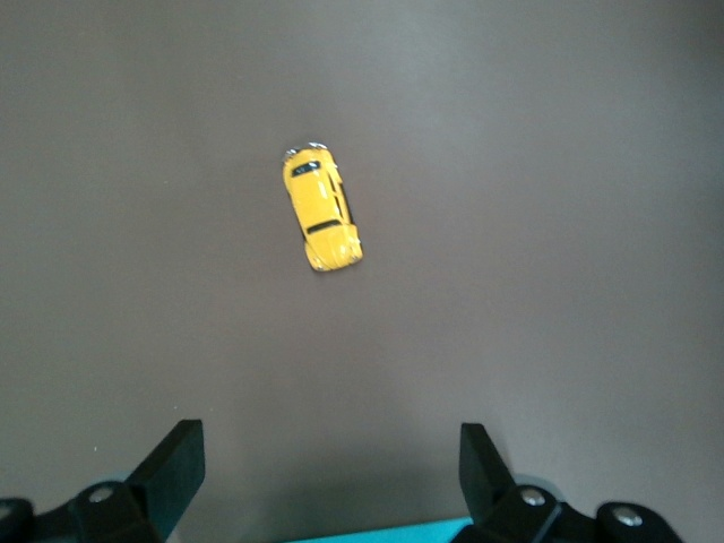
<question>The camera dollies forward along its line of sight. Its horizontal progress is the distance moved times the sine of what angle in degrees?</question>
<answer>6</answer>
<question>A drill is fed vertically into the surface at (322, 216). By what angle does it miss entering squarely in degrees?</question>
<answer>5</answer>
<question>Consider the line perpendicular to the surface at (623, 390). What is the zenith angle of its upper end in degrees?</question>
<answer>0</answer>
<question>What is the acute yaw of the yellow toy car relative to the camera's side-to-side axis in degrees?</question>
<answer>73</answer>
